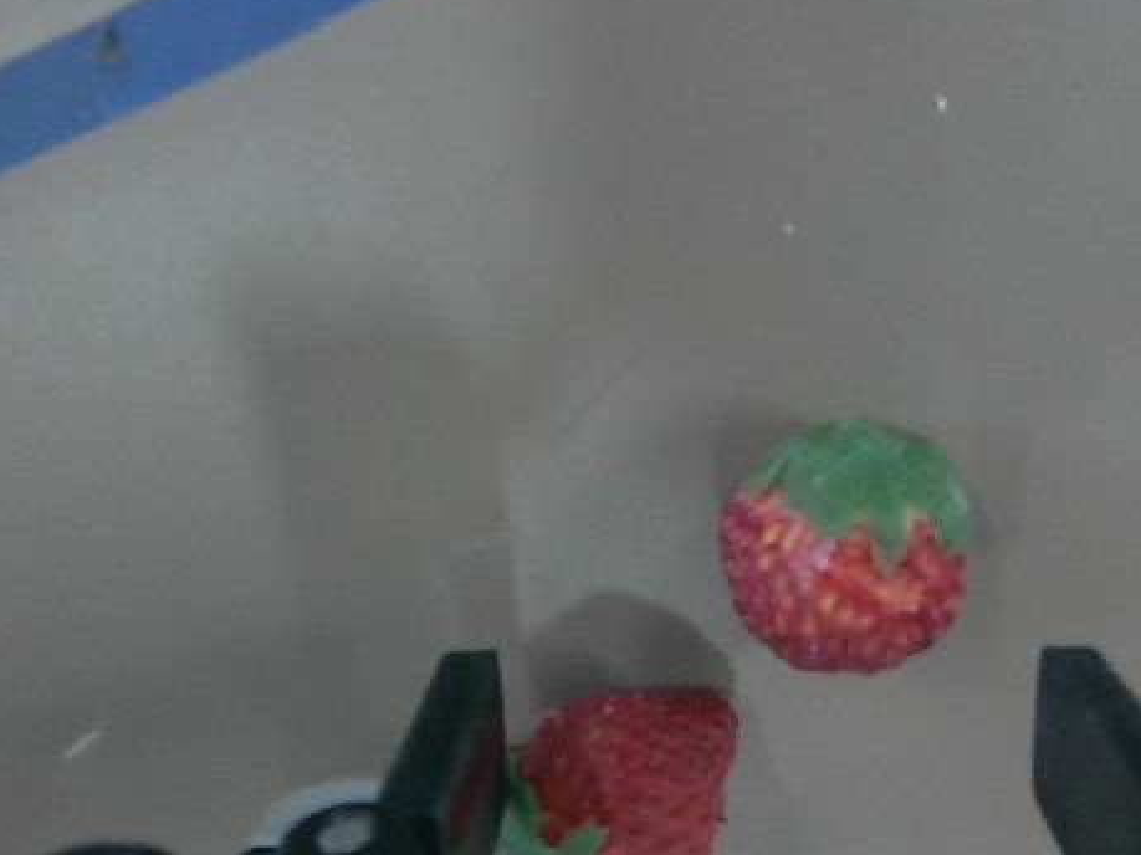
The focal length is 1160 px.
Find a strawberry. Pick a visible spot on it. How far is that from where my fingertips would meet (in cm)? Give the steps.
Where the fingertips would meet: pixel (772, 699), depth: about 15.9 cm
Strawberry: pixel (843, 538), depth: about 13.8 cm
Ahead = object depth - fingertip depth = 13.8 - 15.9 = -2.1 cm
Right of the fingertips: about 0.7 cm
Down from the fingertips: about -2.4 cm
Distance = sqrt(ahead^2 + right^2 + down^2) = sqrt((-2.1)^2 + 0.7^2 + (-2.4)^2) = 3.3 cm
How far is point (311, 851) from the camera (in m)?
0.102
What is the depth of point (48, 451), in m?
0.141
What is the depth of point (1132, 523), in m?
0.180
